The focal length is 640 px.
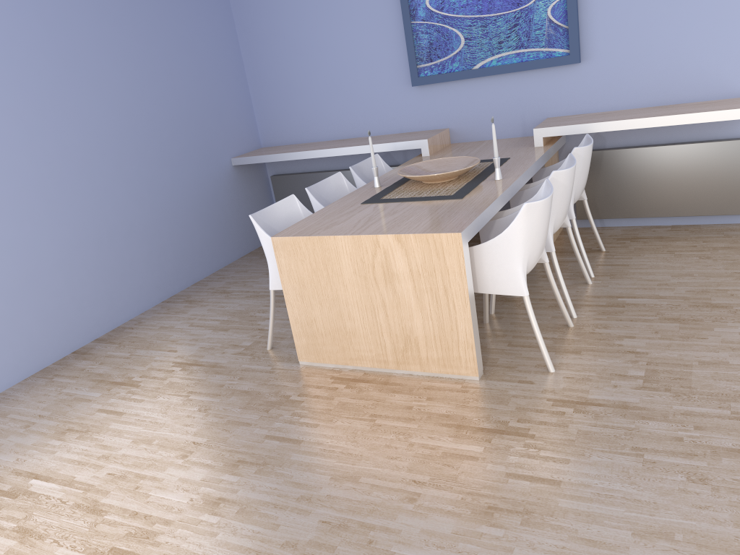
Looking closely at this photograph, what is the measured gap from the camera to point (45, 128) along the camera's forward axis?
13.0ft

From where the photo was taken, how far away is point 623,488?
214 cm

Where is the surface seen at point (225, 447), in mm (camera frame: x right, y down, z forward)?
(-627, 740, 2787)

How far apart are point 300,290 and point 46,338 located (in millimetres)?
1854

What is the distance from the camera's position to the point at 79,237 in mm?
4196

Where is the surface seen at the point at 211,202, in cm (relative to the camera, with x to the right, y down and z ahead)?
(-131, -62, 529)

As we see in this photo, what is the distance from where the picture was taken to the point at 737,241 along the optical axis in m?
4.06

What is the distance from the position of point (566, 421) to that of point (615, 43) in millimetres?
2891

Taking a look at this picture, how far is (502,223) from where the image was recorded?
3.27 metres

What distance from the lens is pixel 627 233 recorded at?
4.54m

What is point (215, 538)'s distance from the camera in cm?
225

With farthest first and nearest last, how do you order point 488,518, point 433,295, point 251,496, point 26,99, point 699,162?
point 699,162 → point 26,99 → point 433,295 → point 251,496 → point 488,518

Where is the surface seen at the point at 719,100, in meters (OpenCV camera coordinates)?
(2.24, -1.13, 4.11)

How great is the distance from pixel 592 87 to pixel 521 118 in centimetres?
54

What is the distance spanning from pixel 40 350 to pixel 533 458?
10.1ft

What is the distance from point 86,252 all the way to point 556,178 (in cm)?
301

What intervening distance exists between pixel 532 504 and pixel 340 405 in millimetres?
1072

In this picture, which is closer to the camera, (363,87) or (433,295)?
(433,295)

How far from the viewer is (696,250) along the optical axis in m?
4.03

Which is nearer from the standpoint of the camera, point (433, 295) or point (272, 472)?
point (272, 472)

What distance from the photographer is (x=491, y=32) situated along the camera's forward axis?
4552 millimetres

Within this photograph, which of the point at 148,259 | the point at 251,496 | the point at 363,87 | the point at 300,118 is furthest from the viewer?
the point at 300,118
